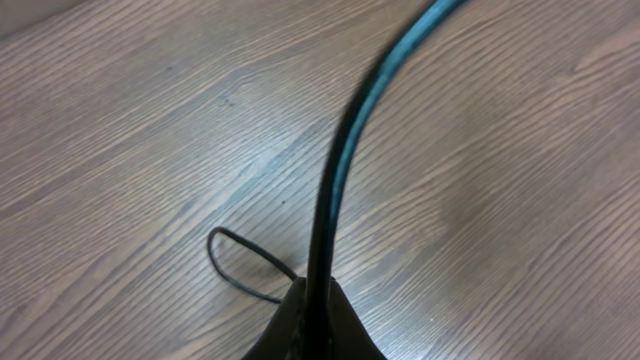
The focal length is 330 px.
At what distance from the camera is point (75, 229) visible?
12.96 inches

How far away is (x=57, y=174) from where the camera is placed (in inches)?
13.15

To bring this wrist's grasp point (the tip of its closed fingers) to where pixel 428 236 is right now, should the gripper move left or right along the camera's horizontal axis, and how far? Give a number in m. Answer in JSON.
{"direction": "right", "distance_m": 0.127}

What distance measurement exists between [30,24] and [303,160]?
32.9 centimetres

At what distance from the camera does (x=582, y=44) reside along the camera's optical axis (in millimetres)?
448

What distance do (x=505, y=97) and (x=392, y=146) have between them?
17.1cm

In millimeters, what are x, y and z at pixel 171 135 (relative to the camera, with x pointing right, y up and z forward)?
(-164, 49, 355)

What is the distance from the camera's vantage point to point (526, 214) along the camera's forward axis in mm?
401

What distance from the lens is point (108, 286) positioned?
0.326 m

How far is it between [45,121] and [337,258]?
0.344 m

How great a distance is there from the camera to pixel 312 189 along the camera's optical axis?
1.209ft

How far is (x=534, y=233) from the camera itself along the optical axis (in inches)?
15.70

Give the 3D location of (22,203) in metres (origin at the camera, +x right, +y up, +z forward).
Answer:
(-0.302, -0.023, 0.326)

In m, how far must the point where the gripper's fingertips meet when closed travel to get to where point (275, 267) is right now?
0.267

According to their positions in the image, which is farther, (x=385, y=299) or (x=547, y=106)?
(x=547, y=106)

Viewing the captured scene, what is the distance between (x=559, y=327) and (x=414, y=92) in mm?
334

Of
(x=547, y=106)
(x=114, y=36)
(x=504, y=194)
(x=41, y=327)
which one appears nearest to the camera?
(x=41, y=327)

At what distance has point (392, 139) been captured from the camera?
0.390 m

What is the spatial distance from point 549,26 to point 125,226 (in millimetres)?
591

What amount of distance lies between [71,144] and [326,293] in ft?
1.233

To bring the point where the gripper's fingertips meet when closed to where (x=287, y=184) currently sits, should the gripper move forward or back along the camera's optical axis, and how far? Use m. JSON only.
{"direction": "forward", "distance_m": 0.270}

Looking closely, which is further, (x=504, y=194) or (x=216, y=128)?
(x=504, y=194)

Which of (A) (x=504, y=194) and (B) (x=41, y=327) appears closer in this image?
(B) (x=41, y=327)

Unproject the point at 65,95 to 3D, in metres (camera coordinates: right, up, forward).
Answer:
(-0.275, 0.091, 0.345)

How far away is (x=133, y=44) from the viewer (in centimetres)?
36.3

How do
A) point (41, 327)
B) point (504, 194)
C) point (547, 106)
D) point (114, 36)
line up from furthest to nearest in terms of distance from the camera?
point (547, 106), point (504, 194), point (114, 36), point (41, 327)

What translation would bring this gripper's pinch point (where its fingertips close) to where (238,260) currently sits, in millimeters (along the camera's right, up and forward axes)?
(-87, -52, 252)
